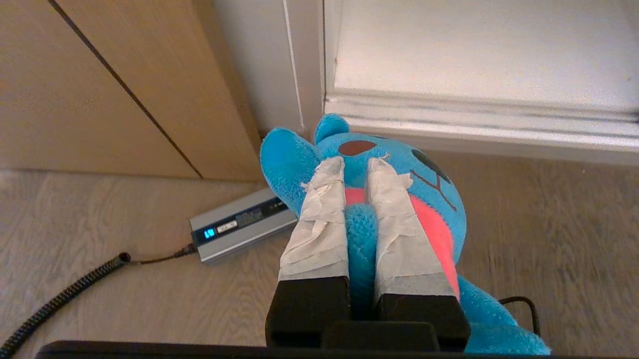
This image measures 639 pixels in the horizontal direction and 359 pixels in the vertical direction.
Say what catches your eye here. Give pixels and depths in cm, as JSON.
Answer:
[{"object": "door track", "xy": [479, 117], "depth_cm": 74.8}]

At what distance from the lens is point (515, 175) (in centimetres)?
76.5

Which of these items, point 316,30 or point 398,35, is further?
point 398,35

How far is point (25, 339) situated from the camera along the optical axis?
2.147 feet

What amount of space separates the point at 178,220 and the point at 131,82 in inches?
14.35

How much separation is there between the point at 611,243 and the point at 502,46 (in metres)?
0.525

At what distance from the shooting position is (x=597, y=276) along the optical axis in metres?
0.666

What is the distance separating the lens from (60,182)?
79.9 cm

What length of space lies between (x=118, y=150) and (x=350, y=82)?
540 mm

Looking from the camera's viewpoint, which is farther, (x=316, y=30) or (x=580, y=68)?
(x=580, y=68)

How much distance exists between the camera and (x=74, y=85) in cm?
48.4

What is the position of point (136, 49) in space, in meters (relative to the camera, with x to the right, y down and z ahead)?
(-0.237, -0.172, 0.412)

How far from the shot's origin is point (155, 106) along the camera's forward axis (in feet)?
1.704

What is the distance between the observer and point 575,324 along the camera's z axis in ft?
2.071

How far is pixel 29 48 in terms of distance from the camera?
1.387ft

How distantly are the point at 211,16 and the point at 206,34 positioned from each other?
0.092 feet

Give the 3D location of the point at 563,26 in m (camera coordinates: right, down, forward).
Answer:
(0.644, -0.417, 0.848)

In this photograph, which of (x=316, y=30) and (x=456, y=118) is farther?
(x=456, y=118)
